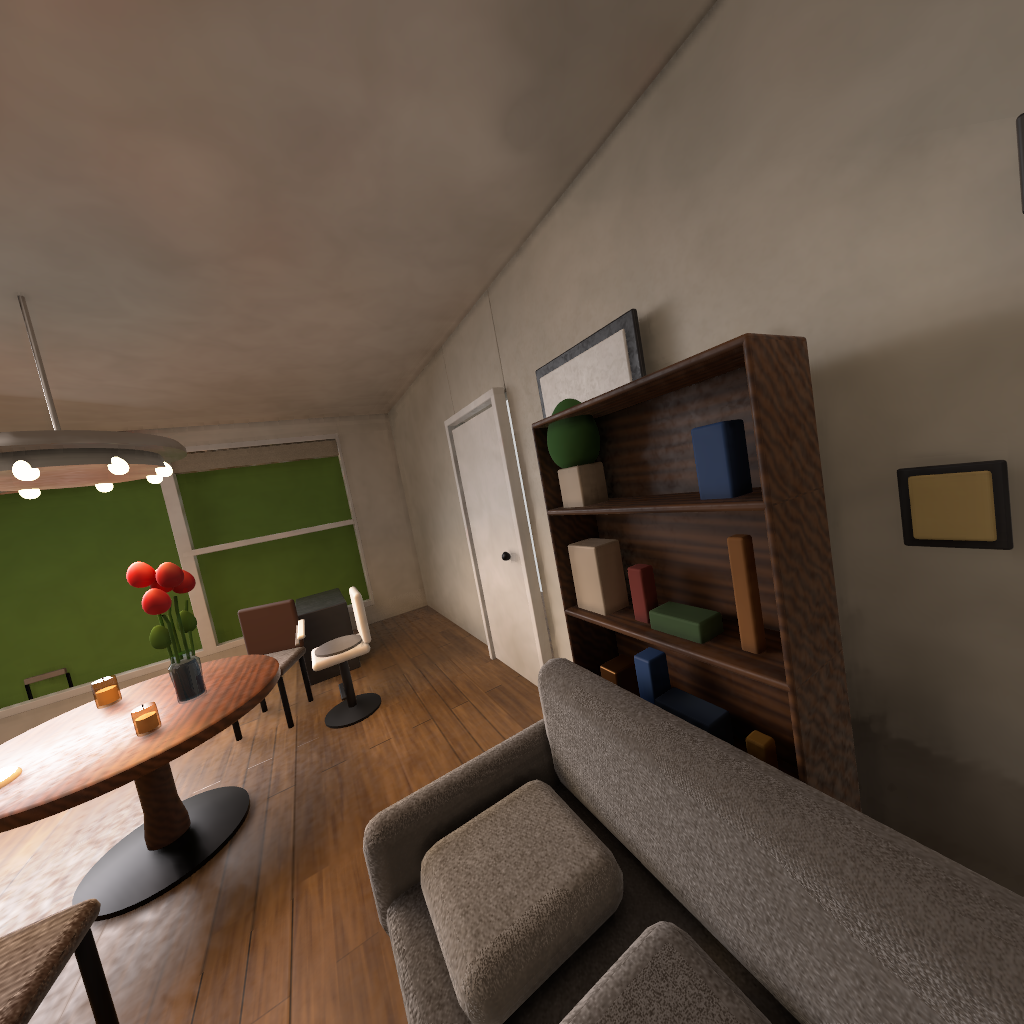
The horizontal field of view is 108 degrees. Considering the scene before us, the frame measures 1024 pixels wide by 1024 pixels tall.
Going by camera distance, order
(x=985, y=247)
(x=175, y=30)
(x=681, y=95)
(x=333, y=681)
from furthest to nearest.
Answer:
1. (x=333, y=681)
2. (x=681, y=95)
3. (x=175, y=30)
4. (x=985, y=247)

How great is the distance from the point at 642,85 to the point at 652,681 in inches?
85.85

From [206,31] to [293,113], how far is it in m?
0.258

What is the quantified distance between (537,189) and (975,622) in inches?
87.77

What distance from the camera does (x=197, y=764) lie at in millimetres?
2750

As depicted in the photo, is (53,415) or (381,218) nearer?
(381,218)

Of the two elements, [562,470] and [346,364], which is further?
[346,364]

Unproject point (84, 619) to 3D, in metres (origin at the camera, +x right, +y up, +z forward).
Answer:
(-4.757, -1.196, 4.147)

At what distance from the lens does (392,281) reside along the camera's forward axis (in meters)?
2.265

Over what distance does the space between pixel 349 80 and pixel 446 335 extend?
201.4cm

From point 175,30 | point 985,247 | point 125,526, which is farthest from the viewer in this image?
point 125,526

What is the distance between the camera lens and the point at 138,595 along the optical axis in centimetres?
436.7

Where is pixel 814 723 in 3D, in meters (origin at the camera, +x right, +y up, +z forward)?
(0.757, -0.529, 0.933)

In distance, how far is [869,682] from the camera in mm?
1146

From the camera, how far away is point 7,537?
3.886 meters

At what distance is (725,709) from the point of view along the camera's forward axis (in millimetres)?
1359

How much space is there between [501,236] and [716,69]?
111.9 centimetres

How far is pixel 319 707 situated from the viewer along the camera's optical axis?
3250 millimetres

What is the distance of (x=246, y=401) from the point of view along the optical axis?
389.1 cm

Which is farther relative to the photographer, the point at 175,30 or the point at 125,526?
the point at 125,526

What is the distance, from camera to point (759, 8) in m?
1.057

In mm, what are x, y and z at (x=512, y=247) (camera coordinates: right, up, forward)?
(3, 1526, 2150)

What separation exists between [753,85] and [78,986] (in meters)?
3.948
